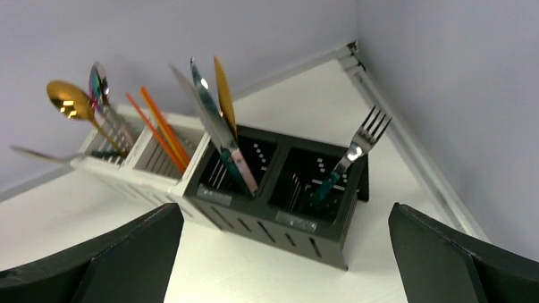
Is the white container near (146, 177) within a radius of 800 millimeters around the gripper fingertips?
yes

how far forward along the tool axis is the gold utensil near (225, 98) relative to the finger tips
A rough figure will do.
244 millimeters

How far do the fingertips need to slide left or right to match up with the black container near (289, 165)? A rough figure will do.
right by 6 millimeters

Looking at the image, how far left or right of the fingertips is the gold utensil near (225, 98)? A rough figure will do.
left by 69 millimeters

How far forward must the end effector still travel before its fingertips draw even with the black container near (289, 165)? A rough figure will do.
186 millimeters

